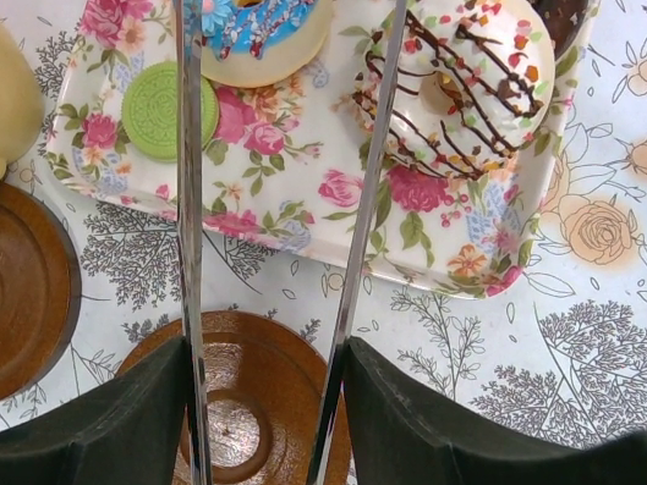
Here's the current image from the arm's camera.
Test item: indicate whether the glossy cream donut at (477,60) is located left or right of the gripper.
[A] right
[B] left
[A]
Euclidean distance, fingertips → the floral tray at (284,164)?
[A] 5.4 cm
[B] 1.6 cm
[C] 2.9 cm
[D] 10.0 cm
[D]
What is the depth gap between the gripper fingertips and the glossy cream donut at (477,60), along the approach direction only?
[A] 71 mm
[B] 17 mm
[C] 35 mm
[A]
